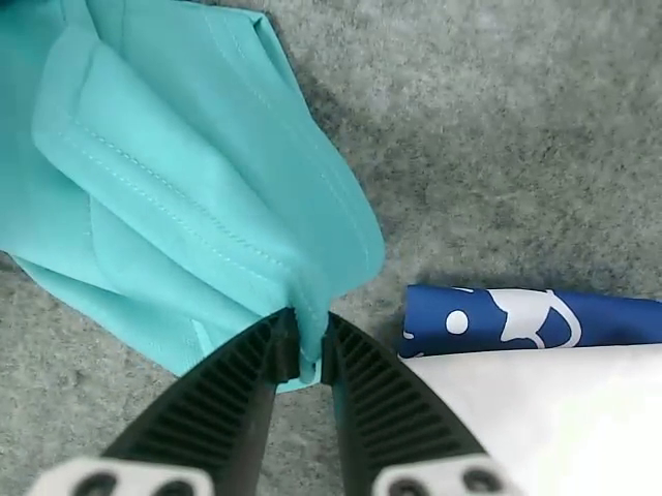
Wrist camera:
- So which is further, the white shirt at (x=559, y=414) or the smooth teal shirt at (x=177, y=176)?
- The white shirt
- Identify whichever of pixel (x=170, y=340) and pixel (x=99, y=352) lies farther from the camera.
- Pixel (x=99, y=352)
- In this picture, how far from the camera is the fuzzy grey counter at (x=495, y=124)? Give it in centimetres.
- Approximately 19.7 cm
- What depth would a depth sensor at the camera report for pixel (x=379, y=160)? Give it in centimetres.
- Approximately 19.9 cm
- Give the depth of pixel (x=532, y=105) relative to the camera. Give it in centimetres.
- Approximately 19.5 cm
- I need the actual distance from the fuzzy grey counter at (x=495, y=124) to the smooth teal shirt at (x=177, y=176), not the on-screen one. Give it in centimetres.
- Approximately 13.0 cm
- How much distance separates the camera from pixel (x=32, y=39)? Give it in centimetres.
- Approximately 16.6 cm
